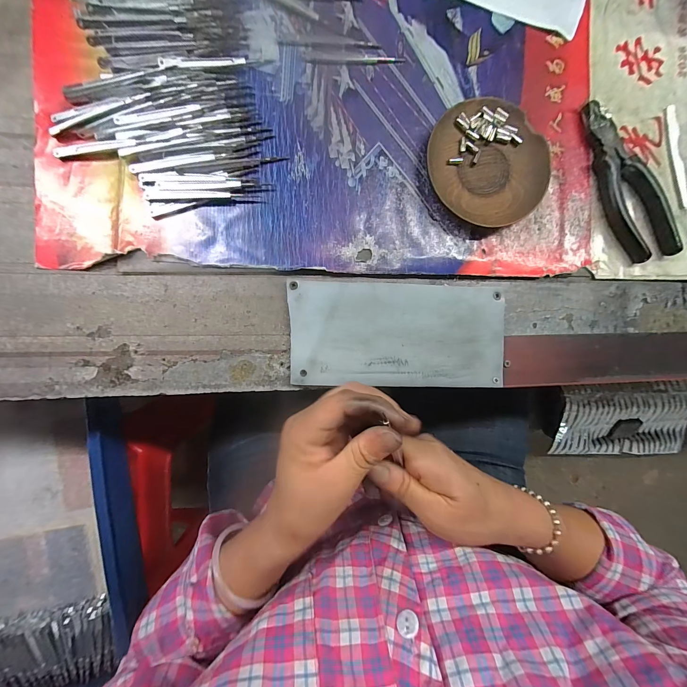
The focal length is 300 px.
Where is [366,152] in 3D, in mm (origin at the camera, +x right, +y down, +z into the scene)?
(22, -177, 279)

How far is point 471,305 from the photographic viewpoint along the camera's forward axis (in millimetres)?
283

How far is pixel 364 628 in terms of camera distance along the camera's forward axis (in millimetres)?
201

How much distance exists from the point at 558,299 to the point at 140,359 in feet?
1.29

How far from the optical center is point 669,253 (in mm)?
302

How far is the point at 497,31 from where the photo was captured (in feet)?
0.95

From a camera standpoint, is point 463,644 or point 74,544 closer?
point 463,644

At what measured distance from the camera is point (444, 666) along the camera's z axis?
0.596 ft

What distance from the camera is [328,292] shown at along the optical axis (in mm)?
269

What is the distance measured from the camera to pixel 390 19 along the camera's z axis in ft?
0.91

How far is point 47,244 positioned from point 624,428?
134.0cm

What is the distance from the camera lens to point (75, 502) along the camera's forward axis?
401mm

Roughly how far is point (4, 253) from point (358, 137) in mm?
315

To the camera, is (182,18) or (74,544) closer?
(182,18)

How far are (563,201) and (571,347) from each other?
0.14 metres

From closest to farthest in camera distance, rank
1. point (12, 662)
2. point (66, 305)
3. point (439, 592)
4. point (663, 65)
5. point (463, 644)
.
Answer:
1. point (463, 644)
2. point (439, 592)
3. point (66, 305)
4. point (663, 65)
5. point (12, 662)

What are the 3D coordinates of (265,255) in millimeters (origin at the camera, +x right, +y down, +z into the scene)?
(-69, -78, 269)

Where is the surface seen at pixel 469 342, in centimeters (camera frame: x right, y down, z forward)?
(11.8, -0.1, 28.3)

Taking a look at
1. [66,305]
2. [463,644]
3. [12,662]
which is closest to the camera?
[463,644]

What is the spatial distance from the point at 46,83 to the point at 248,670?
456 mm

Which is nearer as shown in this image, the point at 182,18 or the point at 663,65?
the point at 182,18

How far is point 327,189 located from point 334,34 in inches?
5.53

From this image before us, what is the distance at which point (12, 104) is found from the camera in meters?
0.25
